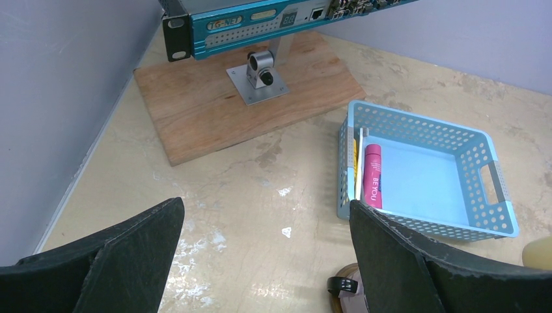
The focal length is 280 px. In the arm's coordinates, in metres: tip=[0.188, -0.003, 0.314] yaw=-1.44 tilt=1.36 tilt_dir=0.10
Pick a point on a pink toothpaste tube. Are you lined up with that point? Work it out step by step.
Pink toothpaste tube: pixel (372, 153)
Going straight down, the gripper lands at: (236, 276)
Offset right in the image ≈ 0.238 m
Offset up in the image ≈ 0.221 m
Image right, in the arm's axes = (cos(yaw), sin(yaw)) = (cos(-1.44), sin(-1.44)) = (0.130, -0.991)
Image up, in the arm's axes = (-sin(yaw), cos(yaw)) = (0.991, 0.130)
Move = offset right × image right + offset up × image up = 0.238 × (0.130, -0.991) + 0.221 × (0.991, 0.130) = (0.250, -0.207) m
Target = tip + move = (0.188, -0.003) + (0.250, -0.207) = (0.438, -0.210) m
Distance to move = √(0.250² + (-0.207)²) = 0.325 m
Lined up (within 0.02 m)? 0.325 ≥ 0.02, so no
